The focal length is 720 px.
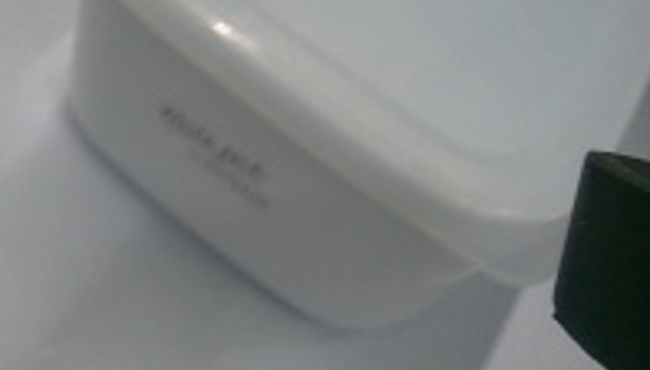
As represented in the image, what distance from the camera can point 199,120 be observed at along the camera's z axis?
0.144 m

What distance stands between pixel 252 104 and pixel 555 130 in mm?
57

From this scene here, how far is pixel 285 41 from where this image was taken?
0.413ft

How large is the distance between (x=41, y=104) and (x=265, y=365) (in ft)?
0.281

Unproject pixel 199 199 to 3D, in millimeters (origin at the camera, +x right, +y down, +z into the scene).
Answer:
(-29, 3, 162)

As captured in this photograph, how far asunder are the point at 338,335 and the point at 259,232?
35 mm

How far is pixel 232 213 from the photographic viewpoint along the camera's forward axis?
15.9 centimetres

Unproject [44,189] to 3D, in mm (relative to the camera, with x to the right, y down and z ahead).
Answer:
(-66, 1, 161)

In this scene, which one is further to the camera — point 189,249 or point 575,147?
point 189,249

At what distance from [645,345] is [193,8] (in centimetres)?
8.4

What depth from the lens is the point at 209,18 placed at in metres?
0.124

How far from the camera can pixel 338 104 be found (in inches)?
4.88

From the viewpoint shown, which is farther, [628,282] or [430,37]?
[430,37]

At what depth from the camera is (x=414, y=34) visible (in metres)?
0.142

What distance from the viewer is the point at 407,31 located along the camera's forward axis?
14.2cm

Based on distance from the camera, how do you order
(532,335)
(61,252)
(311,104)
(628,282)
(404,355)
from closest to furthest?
1. (628,282)
2. (311,104)
3. (61,252)
4. (404,355)
5. (532,335)

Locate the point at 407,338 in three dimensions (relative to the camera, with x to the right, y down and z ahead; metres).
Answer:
(0.019, 0.038, 0.183)

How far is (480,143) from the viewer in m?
0.132

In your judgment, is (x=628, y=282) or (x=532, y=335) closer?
(x=628, y=282)

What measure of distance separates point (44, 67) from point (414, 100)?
4.03 inches

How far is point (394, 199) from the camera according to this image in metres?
0.126

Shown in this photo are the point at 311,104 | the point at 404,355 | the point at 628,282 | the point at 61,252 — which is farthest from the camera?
the point at 404,355
